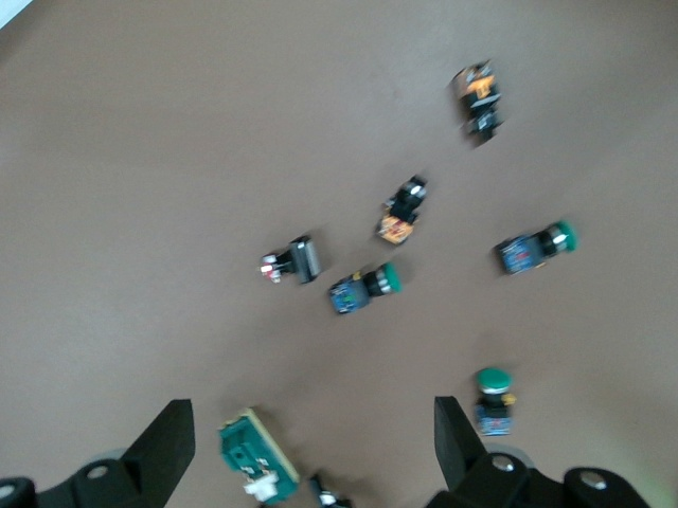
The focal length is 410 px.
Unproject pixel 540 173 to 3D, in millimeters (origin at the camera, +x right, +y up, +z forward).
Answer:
(226, 94, 463)

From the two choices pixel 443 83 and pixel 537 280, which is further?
pixel 537 280

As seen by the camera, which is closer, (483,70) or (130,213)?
(483,70)

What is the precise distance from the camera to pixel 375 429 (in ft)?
1.74

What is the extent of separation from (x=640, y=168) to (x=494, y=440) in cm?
37.4

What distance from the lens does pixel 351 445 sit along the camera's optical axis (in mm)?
537

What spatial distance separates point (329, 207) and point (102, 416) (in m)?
0.41

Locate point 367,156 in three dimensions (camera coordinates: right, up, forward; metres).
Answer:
(0.029, 0.113, 0.465)

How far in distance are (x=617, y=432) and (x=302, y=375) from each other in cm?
41.1

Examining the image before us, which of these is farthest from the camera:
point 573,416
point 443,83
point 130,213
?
point 573,416

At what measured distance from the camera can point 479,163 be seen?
0.46 metres

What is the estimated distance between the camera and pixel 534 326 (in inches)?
19.61

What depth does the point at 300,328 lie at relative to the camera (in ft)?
1.66

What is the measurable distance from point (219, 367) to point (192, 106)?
0.32m

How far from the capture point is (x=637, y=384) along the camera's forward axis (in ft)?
1.67

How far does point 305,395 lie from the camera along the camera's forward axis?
1.721 ft

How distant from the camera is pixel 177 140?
468 mm
